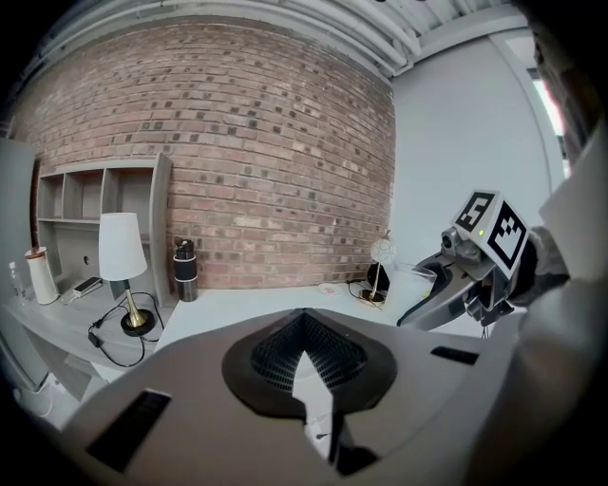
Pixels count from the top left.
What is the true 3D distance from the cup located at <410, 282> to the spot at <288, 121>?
83.0 centimeters
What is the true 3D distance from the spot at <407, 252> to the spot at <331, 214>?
63.5 centimeters
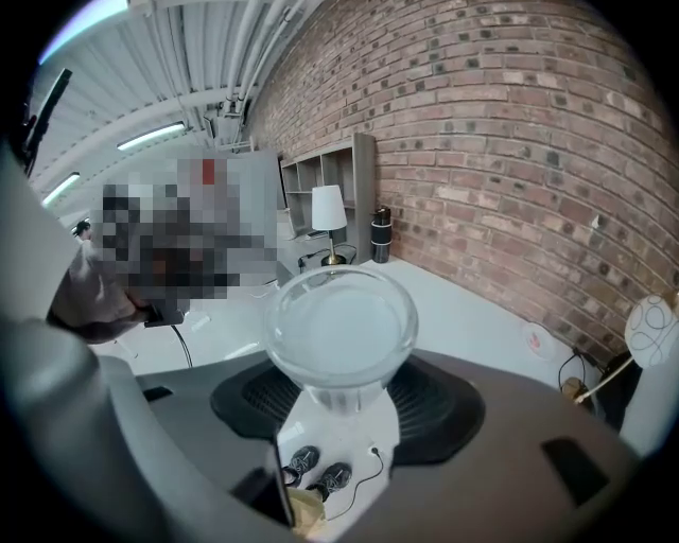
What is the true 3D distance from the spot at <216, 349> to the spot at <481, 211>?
98.7 centimeters
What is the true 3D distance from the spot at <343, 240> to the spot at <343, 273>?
100.2 centimeters
